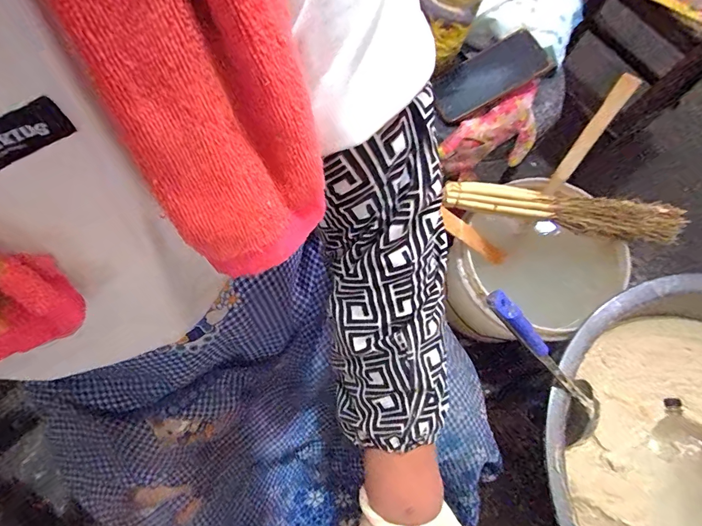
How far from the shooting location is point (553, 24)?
579 mm

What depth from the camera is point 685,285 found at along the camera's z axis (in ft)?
1.960

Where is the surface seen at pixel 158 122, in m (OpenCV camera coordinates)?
(-0.066, -0.048, 0.132)

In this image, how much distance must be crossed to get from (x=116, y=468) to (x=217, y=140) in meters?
0.403

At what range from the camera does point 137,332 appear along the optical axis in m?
0.244

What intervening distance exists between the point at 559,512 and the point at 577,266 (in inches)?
14.21

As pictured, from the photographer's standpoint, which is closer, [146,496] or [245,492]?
[146,496]

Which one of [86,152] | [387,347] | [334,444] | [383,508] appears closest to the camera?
[86,152]

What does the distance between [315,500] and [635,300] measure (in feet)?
1.834

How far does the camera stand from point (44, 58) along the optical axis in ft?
0.403

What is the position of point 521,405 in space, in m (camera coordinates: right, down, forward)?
(0.233, 0.198, 0.540)

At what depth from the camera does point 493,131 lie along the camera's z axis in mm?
568

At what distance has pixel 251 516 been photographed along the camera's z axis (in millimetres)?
471

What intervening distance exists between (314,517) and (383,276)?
49.6cm

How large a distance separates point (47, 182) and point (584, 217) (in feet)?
2.098

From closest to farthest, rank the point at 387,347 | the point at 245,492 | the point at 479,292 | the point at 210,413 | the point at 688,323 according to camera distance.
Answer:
the point at 387,347, the point at 210,413, the point at 245,492, the point at 479,292, the point at 688,323

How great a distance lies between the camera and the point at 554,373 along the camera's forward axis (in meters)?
0.511

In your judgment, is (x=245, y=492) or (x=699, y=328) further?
(x=699, y=328)

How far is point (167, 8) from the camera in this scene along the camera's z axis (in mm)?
117

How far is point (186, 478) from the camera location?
0.414 metres

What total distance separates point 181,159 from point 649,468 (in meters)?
0.756

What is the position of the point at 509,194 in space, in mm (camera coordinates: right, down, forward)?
(230, -99, 587)

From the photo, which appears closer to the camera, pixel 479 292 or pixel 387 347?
pixel 387 347
